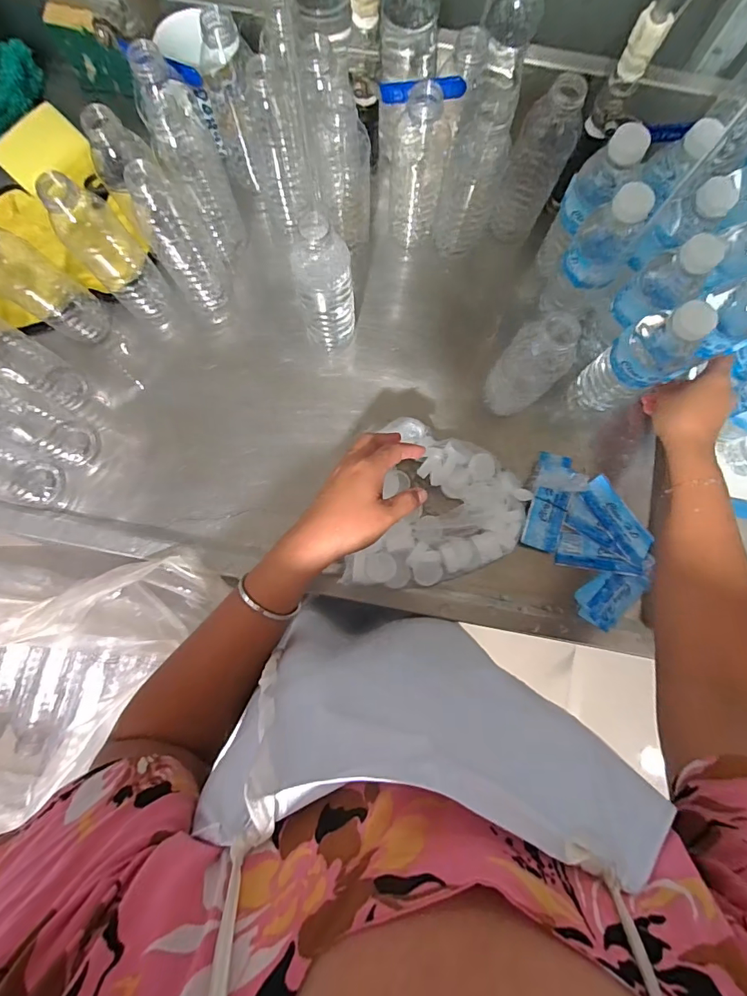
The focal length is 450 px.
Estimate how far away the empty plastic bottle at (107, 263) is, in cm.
48.3
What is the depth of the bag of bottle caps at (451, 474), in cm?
49.6
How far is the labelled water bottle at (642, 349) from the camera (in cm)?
45.3
